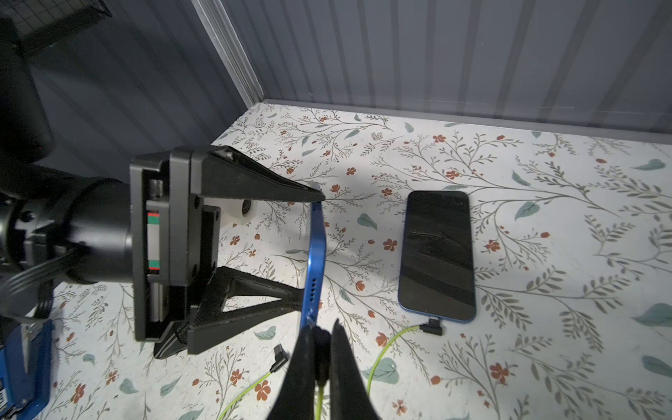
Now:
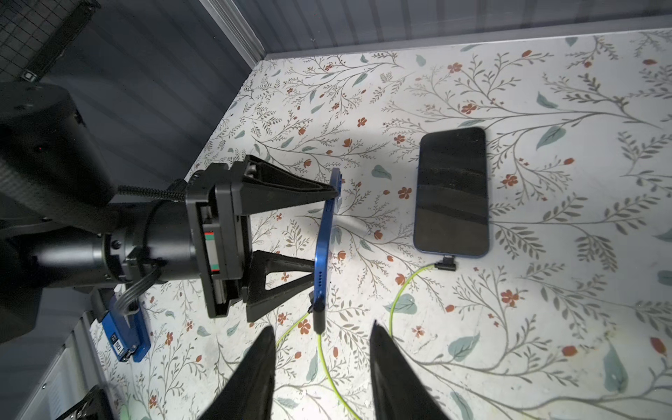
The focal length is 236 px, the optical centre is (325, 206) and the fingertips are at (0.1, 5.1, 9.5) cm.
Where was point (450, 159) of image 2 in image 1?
[436, 217]
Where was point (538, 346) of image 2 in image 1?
out of view
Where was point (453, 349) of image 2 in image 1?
out of view
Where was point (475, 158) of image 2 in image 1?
[459, 219]
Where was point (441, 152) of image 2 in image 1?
[427, 210]
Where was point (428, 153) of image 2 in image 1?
[415, 209]
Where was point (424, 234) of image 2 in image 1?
[409, 291]
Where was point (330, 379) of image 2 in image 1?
out of view
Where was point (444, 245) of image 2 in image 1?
[430, 305]
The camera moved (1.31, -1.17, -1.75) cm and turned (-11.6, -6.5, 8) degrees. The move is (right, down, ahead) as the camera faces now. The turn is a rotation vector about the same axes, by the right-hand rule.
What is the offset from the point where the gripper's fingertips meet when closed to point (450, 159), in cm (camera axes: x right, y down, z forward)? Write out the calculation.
In image 1: (436, 217)
Lens distortion: small
Corrected for the turn = (436, 217) rotated by (11.6, 6.5, -8) degrees = (470, 149)
Disparity in x = 470 - 450 = 20 px
Pixels from centre = 470 - 325 = 145 px
Depth = (focal length * move right - pixels from centre * move ahead) / disparity = (236 * 1.31 - 145 * (-1.75)) / 20 = (309.16 - (-253.75)) / 20 = 562.91 / 20 = 28.1 cm
Right of the camera ≈ 14.9 cm
Down from the camera ≈ -5.3 cm
Offset = (right, down, depth) - fingertips = (14.9, -5.3, 28.1) - (0.1, 5.1, 9.5) = (14.8, -10.4, 18.6) cm
Would the fingertips close on that exact spot? no
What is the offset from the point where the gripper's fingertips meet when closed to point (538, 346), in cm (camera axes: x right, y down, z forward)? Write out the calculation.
In image 1: out of view, so can't triangulate
Depth by eye ≈ 19.5 cm
Right of the camera ≈ 17.7 cm
Down from the camera ≈ 10.8 cm
Offset = (right, down, depth) - fingertips = (17.7, 10.8, 19.5) - (0.1, 5.1, 9.5) = (17.6, 5.7, 10.0) cm
Would the fingertips close on that exact spot? no
